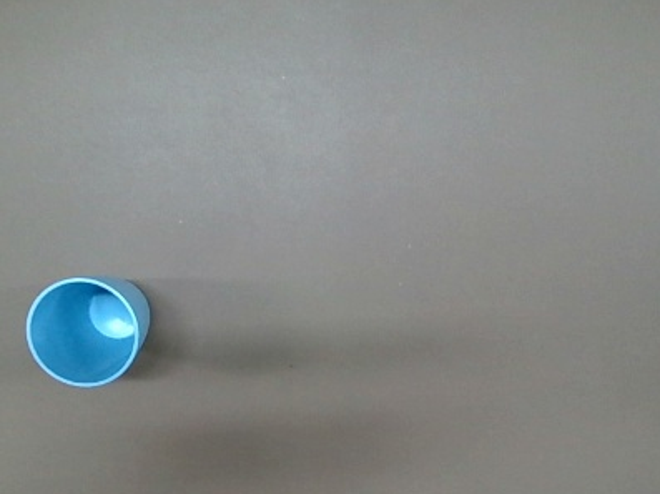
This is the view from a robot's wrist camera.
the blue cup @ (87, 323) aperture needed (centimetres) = 8.6
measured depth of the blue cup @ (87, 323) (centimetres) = 54.5
